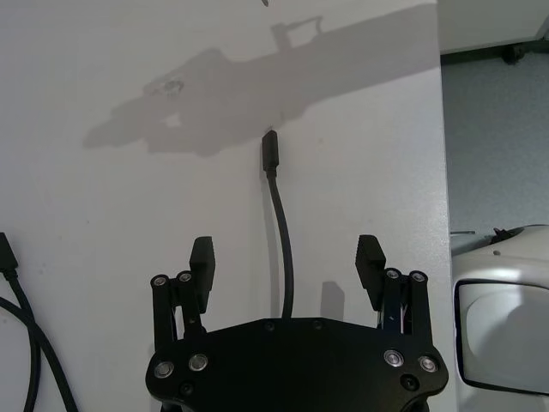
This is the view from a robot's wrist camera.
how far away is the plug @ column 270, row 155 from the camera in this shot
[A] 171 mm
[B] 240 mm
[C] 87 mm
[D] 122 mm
[B] 240 mm
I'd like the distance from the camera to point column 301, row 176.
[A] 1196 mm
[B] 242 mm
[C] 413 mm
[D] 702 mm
[B] 242 mm
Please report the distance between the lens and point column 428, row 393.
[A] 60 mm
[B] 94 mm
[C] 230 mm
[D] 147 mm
[B] 94 mm
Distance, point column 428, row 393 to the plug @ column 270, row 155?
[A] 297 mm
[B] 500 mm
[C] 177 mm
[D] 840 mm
[C] 177 mm
